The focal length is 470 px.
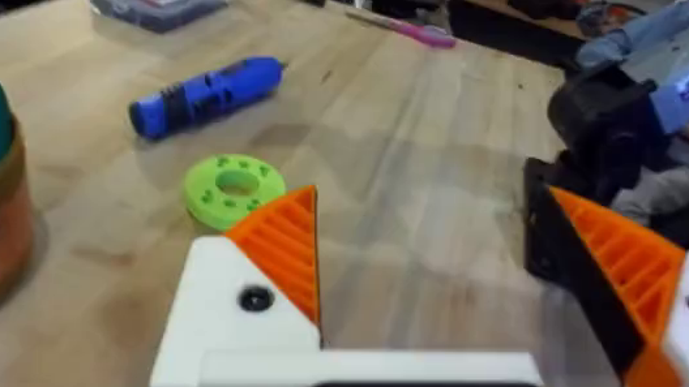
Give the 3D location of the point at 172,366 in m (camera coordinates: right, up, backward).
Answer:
(-0.035, -0.035, -0.096)

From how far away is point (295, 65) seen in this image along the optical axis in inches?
26.76

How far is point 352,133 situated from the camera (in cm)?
56.5

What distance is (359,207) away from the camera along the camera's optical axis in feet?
1.50

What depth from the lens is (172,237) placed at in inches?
14.74

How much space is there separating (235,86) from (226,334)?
0.45 m

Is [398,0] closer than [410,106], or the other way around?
[410,106]

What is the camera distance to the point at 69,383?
0.27m

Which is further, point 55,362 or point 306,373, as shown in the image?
point 55,362

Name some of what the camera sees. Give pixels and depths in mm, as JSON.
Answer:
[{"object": "blue screwdriver", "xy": [205, 93], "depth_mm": 493}]

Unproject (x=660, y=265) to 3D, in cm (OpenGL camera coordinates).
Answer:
(8.3, -1.9, -13.1)

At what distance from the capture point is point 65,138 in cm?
44.0

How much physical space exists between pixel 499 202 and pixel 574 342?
170 mm

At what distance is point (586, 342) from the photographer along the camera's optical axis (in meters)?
0.39

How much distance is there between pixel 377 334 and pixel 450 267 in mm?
106

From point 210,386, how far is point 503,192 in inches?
19.09

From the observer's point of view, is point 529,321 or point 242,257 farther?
point 529,321

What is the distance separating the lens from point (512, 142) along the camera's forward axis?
0.63 meters
